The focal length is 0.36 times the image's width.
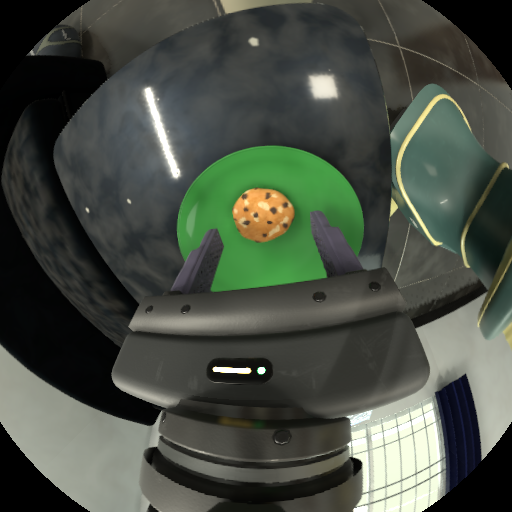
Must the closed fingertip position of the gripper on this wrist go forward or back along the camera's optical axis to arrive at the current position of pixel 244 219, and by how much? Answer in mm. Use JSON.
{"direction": "forward", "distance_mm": 23}

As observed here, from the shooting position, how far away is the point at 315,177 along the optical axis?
5.76 inches

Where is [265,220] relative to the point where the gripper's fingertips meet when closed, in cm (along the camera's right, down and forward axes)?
(0.2, -1.2, 2.3)

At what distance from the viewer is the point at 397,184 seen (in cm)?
30.8

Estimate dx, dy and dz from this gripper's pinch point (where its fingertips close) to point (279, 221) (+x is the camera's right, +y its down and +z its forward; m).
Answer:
(0.016, -0.011, 0.024)

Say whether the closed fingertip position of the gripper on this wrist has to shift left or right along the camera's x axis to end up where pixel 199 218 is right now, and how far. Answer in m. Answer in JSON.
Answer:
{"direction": "left", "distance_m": 0.065}

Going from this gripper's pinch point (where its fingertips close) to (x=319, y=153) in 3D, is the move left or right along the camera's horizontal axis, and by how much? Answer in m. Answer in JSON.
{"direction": "right", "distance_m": 0.051}

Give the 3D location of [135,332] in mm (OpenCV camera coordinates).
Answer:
(-51, 32, 61)

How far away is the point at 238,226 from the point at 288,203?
54 mm

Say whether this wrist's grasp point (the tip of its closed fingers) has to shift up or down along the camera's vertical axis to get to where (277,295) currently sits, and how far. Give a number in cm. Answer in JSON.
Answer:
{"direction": "down", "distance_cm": 3.6}

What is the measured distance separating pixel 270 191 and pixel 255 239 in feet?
0.175

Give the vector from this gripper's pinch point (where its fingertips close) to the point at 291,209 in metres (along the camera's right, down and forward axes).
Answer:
(0.026, -0.022, 0.016)

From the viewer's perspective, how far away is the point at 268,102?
4.66 inches

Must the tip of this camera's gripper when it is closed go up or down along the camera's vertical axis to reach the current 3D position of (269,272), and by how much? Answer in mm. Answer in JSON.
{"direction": "down", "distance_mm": 42}

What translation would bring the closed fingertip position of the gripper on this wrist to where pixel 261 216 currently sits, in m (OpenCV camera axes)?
(-0.002, -0.015, 0.019)

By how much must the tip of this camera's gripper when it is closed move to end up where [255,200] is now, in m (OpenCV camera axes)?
(-0.007, -0.028, 0.010)

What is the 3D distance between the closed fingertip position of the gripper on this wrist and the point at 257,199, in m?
0.031

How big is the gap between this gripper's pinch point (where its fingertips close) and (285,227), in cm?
3.5

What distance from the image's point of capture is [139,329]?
6.3 centimetres

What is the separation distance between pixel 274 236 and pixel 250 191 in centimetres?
5.4
